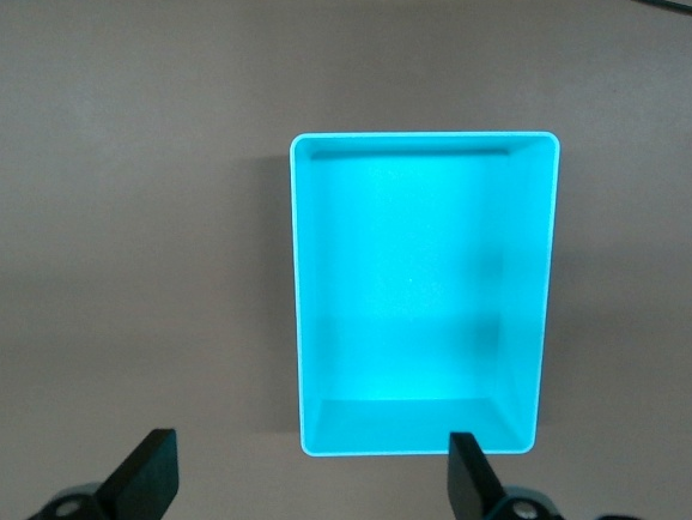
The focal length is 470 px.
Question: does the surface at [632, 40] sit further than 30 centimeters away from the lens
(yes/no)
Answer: yes

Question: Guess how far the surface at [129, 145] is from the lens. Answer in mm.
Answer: about 477 millimeters

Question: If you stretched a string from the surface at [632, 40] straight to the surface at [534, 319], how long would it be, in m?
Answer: about 0.295 meters

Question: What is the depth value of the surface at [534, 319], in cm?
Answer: about 42.4 centimeters

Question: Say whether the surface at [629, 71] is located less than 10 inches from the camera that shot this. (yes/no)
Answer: no

